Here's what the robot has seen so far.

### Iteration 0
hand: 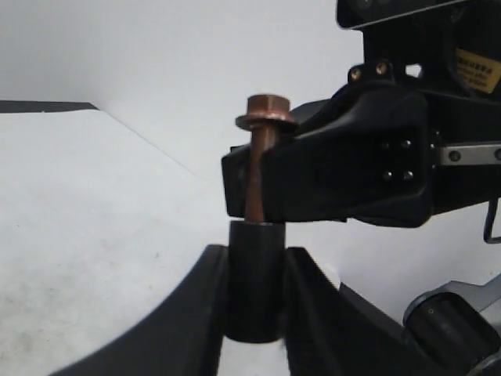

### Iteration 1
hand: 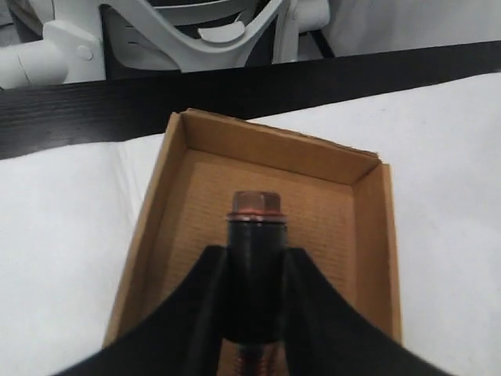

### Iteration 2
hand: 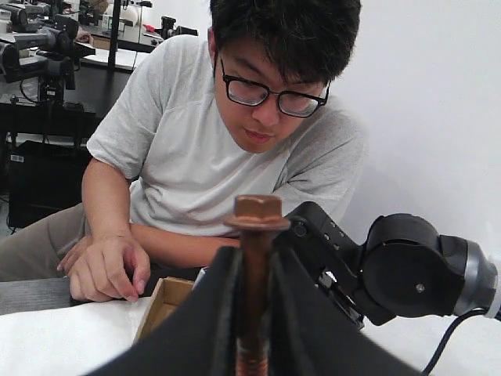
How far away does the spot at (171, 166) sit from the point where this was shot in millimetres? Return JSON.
{"value_mm": 686}
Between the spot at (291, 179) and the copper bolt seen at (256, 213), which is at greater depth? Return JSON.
{"value": "spot at (291, 179)"}
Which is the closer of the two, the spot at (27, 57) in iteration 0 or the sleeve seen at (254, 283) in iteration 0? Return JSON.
{"value": "sleeve seen at (254, 283) in iteration 0"}
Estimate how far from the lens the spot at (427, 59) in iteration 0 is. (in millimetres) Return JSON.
{"value_mm": 178}
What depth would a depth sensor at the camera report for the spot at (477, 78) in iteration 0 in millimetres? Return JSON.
{"value_mm": 175}
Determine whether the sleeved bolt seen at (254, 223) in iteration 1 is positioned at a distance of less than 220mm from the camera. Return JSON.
{"value": true}
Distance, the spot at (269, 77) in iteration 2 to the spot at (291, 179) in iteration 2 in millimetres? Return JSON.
{"value_mm": 219}
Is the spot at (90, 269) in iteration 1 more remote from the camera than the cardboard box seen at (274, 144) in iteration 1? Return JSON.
{"value": false}
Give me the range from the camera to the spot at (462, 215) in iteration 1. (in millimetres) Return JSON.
{"value_mm": 304}
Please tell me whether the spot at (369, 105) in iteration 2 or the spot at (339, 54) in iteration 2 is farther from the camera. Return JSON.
{"value": "spot at (369, 105) in iteration 2"}
